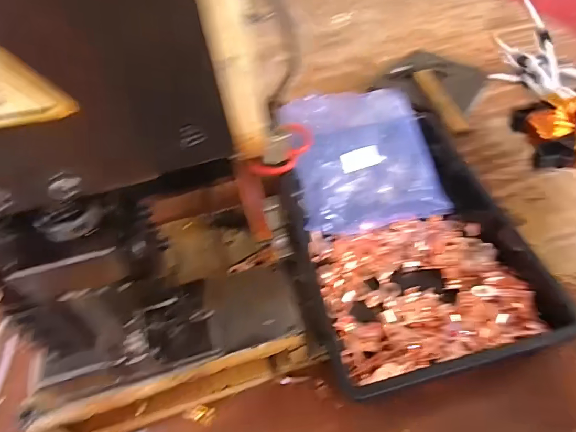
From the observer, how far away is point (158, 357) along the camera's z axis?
1.211 feet

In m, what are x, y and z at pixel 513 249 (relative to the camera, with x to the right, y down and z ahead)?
(0.261, 0.038, 0.453)

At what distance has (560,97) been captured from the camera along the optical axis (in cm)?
51.8

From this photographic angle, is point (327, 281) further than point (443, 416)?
Yes

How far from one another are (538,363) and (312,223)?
12.02 inches

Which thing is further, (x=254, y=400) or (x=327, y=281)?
(x=327, y=281)

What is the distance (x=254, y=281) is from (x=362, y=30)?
26.98 inches

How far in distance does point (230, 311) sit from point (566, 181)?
51.7cm

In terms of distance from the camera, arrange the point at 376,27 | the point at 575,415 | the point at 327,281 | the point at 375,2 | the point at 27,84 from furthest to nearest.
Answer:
the point at 375,2
the point at 376,27
the point at 327,281
the point at 575,415
the point at 27,84

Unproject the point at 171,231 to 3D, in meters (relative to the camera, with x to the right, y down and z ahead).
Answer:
(-0.148, 0.020, 0.544)

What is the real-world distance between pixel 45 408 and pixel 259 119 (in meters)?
0.313

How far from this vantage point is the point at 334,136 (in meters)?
0.573

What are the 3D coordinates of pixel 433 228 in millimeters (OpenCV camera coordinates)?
(193, 16, 531)

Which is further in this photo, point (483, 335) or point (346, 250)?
point (346, 250)

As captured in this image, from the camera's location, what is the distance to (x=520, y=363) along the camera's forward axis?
417 millimetres

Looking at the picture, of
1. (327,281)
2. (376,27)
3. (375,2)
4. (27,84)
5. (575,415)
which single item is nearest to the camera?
(27,84)

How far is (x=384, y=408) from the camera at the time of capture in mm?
398

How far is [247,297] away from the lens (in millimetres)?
408

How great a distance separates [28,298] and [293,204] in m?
0.355

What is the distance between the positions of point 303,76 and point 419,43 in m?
0.281

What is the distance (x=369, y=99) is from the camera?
24.46 inches

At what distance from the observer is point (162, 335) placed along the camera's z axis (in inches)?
15.04

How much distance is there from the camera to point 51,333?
0.920 ft
